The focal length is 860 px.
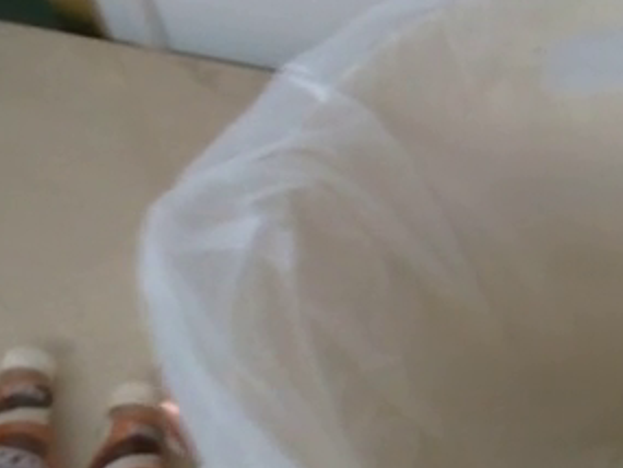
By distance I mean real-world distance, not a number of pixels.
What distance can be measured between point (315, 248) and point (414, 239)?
72 mm

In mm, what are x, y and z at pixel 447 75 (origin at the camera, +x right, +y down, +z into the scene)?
(46, -53, 295)

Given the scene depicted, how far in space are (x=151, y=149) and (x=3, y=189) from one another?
11.8 centimetres

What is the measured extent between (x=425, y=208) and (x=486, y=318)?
9.8 cm

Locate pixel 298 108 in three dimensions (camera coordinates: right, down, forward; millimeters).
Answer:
(-3, -37, 261)

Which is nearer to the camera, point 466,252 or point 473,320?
point 466,252

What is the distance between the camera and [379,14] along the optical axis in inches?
11.01

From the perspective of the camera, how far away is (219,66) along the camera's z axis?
761 millimetres

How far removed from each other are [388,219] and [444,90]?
0.158 ft

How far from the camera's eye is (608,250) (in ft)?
1.235

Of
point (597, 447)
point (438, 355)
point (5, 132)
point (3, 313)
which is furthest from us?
point (5, 132)

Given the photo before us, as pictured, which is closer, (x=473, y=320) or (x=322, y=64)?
(x=322, y=64)

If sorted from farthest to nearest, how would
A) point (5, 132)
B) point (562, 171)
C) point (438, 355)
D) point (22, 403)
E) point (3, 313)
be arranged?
1. point (5, 132)
2. point (3, 313)
3. point (22, 403)
4. point (438, 355)
5. point (562, 171)

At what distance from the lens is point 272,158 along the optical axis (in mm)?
249

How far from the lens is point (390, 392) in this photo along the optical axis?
1.180 feet

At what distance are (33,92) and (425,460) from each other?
515 mm

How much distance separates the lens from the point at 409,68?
0.284m

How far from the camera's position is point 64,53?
808 millimetres

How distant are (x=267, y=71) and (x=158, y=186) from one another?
0.468ft

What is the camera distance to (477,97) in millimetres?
307

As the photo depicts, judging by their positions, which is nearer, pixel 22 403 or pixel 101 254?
pixel 22 403

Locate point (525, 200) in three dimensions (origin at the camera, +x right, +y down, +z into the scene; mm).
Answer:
(88, -14, 349)

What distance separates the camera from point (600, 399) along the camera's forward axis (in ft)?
1.456
